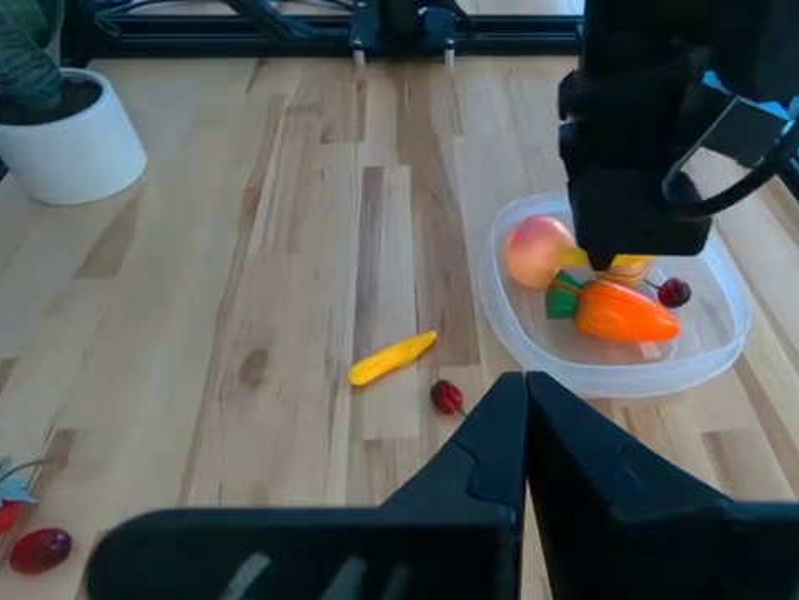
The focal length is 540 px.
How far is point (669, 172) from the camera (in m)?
0.277
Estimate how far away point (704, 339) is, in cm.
38.9
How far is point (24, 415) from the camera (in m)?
0.325
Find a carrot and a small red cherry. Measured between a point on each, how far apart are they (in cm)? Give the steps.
Carrot: pixel (618, 315), depth ≈ 36.3 cm
Small red cherry: pixel (446, 399), depth ≈ 33.6 cm
Difference in the image plane ≈ 12.4 cm
Depth difference = 36.3 - 33.6 = 2.7 cm
Total distance = √(difference in the image plane² + depth difference²) = √(12.4² + 2.7²) = 12.7 cm
